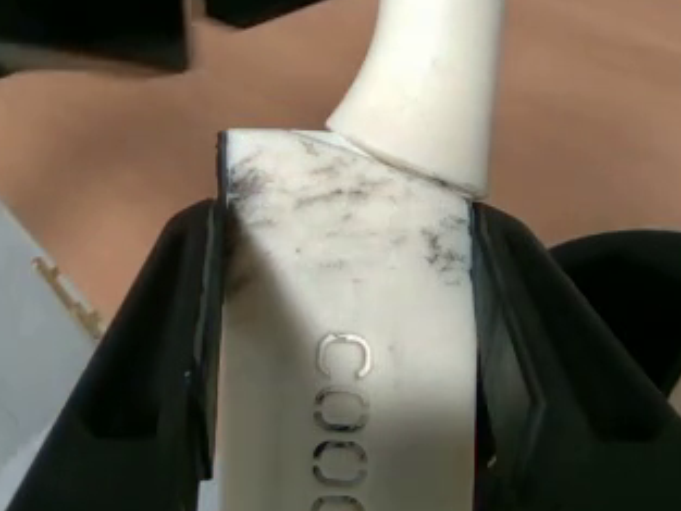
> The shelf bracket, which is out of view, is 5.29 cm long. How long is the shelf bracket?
5.29 cm
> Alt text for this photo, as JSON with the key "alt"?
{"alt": "Close-up of a scuffed white object with raised lettering between two black gripper fingers, above a brown surface"}
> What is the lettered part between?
It is between the two black gripper fingers.
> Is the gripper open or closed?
Partly open, around an object
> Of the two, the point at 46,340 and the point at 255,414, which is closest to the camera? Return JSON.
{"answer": "point at 255,414"}
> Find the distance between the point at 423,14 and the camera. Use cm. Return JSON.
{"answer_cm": 13}
